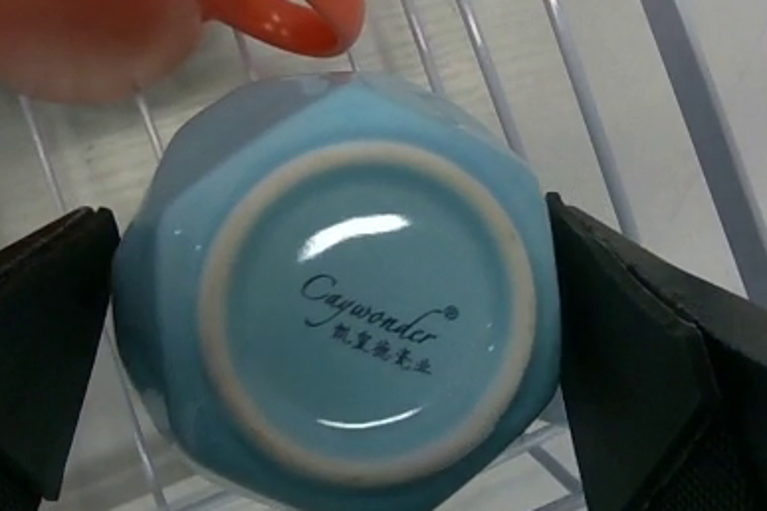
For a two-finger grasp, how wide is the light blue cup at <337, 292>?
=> 6.5cm
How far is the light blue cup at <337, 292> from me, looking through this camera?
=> 10.4cm
